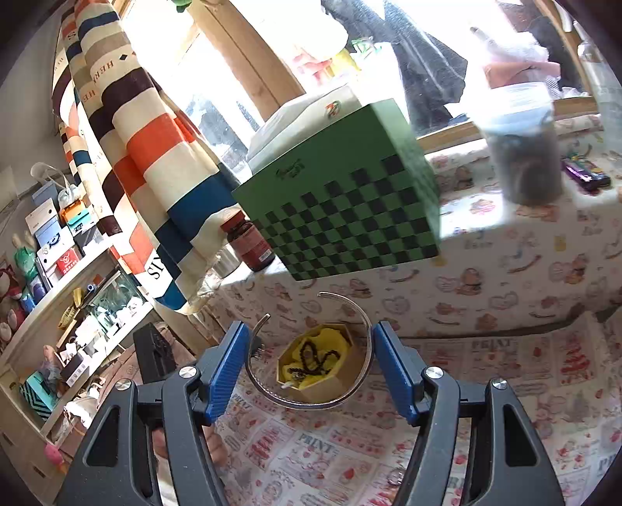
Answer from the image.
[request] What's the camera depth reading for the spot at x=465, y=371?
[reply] 8.1 inches
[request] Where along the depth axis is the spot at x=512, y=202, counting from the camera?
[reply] 6.5 inches
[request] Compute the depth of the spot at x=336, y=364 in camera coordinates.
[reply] 11.1 inches
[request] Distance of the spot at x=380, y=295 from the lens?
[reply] 10.9 inches
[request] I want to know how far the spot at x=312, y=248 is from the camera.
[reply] 9.6 inches
